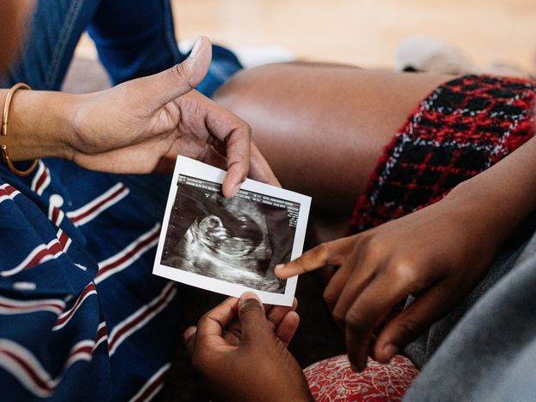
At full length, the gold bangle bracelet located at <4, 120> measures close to 65 mm.
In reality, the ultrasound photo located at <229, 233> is 100 mm wide.
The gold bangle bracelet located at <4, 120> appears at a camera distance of 543 mm.
